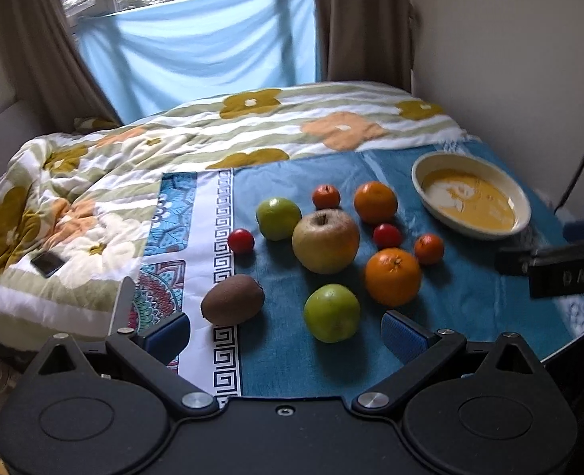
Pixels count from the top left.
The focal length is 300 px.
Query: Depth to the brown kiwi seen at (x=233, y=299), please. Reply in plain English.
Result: The distance between the lens and the brown kiwi seen at (x=233, y=299) is 28.3 centimetres.
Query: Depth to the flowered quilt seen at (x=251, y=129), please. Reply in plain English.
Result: The distance between the lens and the flowered quilt seen at (x=251, y=129) is 102.8 centimetres.
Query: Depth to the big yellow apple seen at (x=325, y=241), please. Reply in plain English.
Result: The distance between the lens and the big yellow apple seen at (x=325, y=241) is 30.0 centimetres.
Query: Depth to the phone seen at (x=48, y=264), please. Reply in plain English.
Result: The distance between the lens and the phone seen at (x=48, y=264) is 63.5 centimetres.
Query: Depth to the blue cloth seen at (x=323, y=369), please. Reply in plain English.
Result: The distance between the lens and the blue cloth seen at (x=323, y=369) is 25.6 centimetres.
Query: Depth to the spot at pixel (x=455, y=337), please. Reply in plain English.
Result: The distance between the lens and the spot at pixel (x=455, y=337) is 8.8 centimetres.
